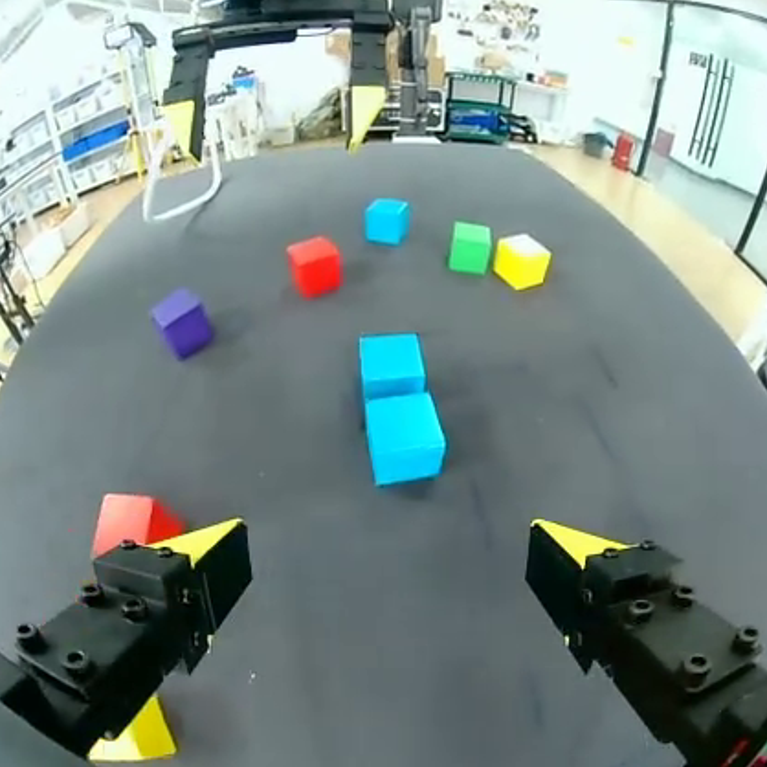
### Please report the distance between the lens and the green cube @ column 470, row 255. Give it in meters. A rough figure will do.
0.29 meters

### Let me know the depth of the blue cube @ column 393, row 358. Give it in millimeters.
193 millimeters

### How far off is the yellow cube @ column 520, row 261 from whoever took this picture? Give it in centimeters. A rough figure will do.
27 centimeters

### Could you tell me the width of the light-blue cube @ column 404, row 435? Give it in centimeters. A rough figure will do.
3 centimeters

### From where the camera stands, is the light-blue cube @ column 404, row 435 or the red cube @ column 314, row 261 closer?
The light-blue cube

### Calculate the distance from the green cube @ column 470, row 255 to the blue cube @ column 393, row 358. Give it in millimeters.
142 millimeters

